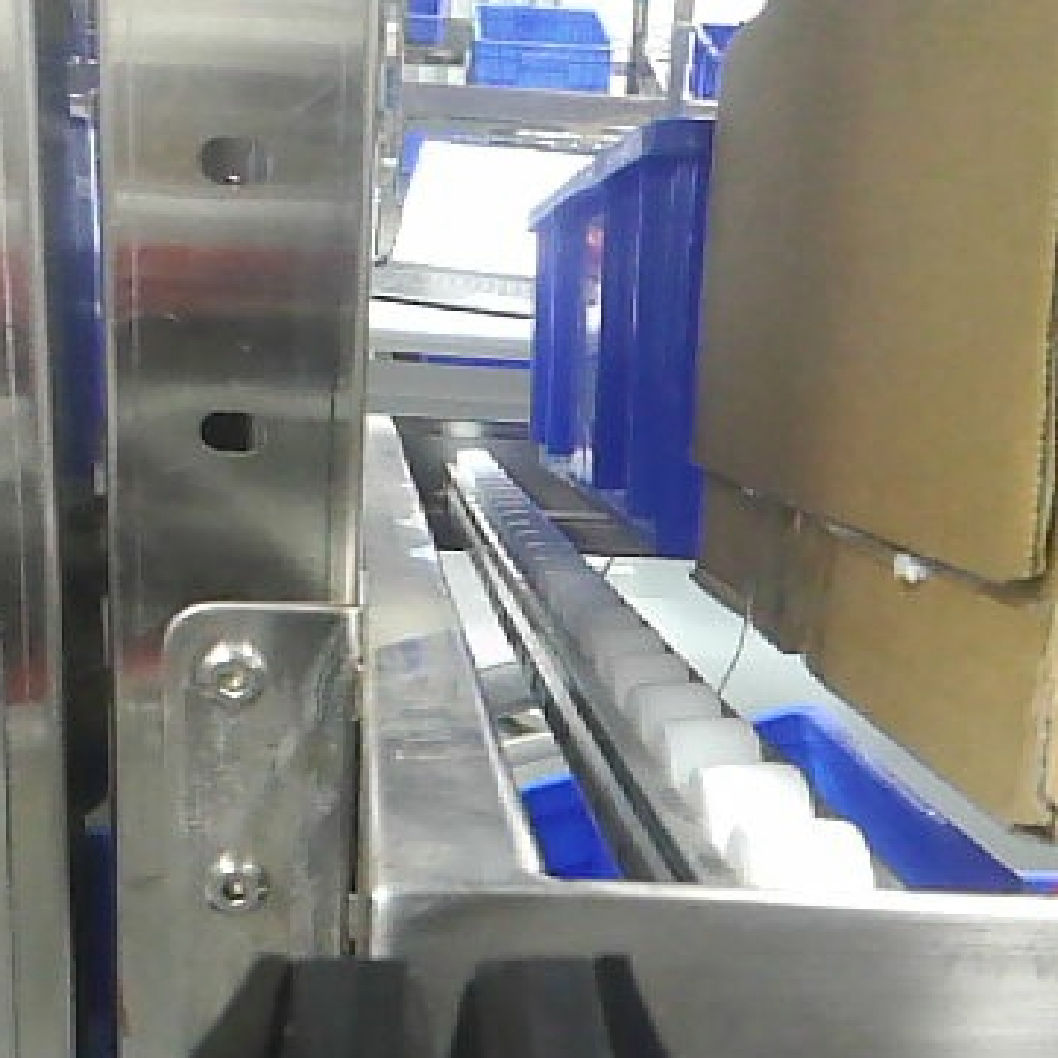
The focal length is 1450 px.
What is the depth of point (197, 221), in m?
0.261
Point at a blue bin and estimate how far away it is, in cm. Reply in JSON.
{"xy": [622, 230], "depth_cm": 68.2}
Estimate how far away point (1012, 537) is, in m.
0.286
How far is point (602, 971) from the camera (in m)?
0.108
